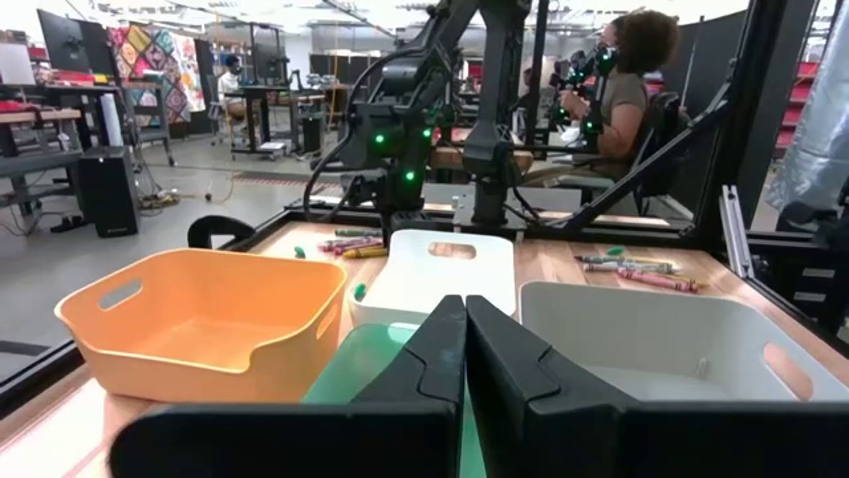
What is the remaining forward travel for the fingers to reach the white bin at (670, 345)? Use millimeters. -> 242 millimeters from the fingertips.
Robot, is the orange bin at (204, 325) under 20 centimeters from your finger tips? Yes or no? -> no
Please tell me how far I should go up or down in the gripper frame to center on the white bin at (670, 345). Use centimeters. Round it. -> In gripper coordinates, the vertical correction needed to align with the white bin at (670, 345) is 17 centimeters down.
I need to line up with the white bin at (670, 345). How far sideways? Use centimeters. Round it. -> About 21 centimeters to the right.
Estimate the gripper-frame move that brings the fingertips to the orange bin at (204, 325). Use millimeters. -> You'd move 243 millimeters to the left, 179 millimeters down and 292 millimeters forward.
